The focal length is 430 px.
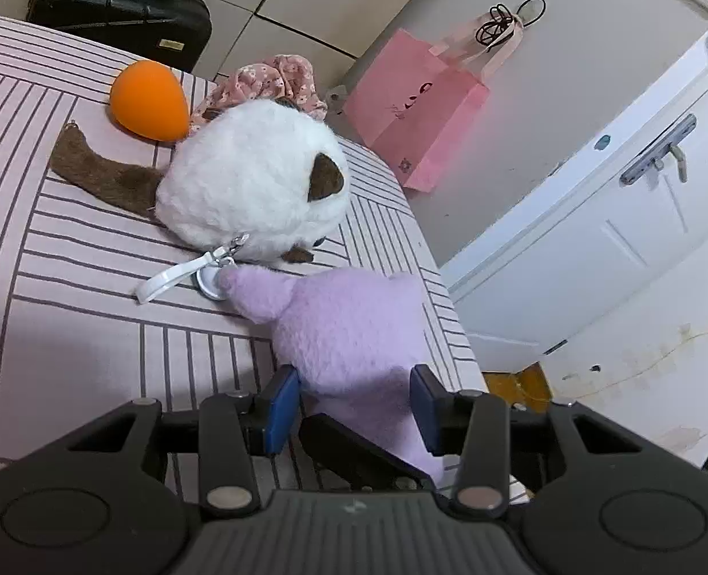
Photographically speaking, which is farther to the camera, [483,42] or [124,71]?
[483,42]

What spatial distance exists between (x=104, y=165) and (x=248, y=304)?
0.322 feet

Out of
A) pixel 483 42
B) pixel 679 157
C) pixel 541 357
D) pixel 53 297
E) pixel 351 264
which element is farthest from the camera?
pixel 541 357

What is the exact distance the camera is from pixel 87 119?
185 mm

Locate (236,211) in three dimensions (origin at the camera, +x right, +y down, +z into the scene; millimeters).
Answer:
(-46, -29, 160)

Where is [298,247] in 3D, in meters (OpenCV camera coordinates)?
(-0.025, -0.018, 0.189)

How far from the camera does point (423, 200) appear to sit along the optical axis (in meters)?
0.877

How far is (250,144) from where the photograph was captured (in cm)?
15.7

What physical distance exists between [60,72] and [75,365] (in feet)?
0.601

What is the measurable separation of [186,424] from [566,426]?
87 mm

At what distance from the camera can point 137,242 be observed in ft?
0.564

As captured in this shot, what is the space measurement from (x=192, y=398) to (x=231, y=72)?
3.396 feet

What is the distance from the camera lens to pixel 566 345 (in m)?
1.535

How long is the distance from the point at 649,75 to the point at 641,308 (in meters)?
1.074

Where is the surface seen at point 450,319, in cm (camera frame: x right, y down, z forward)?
(7.0, 2.3, 30.5)

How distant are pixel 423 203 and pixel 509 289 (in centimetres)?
31.3

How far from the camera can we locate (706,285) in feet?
3.750

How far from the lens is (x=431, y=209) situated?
86.3 cm

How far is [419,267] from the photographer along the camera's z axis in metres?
0.318

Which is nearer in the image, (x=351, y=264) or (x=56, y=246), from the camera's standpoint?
(x=56, y=246)

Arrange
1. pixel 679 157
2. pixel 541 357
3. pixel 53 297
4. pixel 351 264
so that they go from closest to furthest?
1. pixel 53 297
2. pixel 351 264
3. pixel 679 157
4. pixel 541 357

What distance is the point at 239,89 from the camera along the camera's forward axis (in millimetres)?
217
